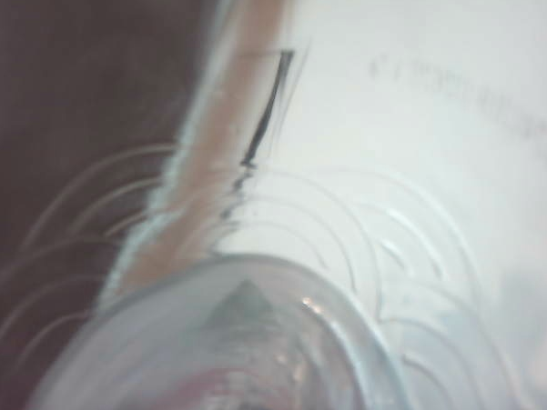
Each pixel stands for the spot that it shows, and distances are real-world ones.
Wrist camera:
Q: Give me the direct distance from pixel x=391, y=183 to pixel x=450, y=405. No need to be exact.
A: 13 cm.
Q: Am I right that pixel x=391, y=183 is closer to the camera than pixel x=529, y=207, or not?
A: No.
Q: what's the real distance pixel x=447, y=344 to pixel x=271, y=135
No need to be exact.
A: 22 cm.
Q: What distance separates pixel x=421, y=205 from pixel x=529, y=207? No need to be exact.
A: 6 cm.
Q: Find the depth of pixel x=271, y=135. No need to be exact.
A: 36 cm.
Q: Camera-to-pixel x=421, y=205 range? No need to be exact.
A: 24 cm.
